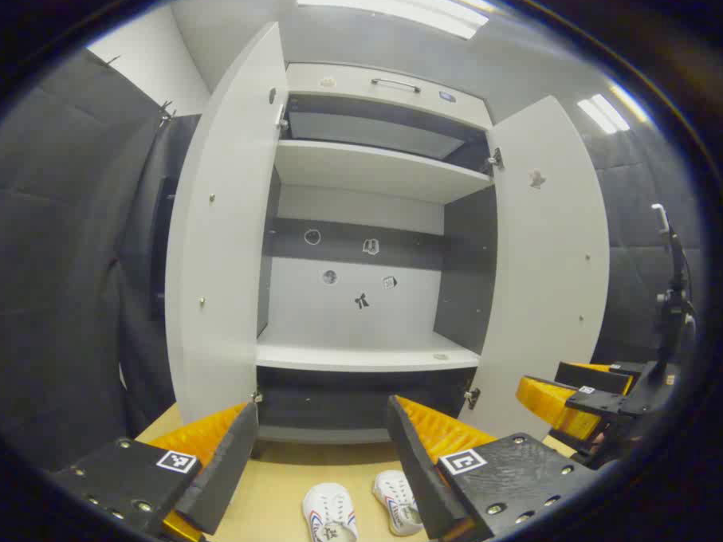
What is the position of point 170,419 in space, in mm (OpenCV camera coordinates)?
(-505, 471, 433)

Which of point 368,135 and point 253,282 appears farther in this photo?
point 368,135

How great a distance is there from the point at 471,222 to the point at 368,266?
306 millimetres

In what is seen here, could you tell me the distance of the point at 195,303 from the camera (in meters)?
0.174

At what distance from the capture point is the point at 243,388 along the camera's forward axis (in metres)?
0.322

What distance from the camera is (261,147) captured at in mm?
316

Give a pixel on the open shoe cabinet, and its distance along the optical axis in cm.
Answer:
(363, 355), 46.7 cm

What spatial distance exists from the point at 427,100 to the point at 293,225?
20.83 inches

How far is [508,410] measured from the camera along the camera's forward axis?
0.342m

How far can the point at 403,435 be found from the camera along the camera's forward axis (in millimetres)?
99

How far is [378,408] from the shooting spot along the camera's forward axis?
55.5 centimetres

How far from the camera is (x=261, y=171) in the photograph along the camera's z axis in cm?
34.3

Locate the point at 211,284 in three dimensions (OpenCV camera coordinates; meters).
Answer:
(-0.140, 0.014, 0.210)

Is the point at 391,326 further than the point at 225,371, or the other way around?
the point at 391,326

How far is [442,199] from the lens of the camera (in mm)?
697

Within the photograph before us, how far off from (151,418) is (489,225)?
1.522m

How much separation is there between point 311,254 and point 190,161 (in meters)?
0.514
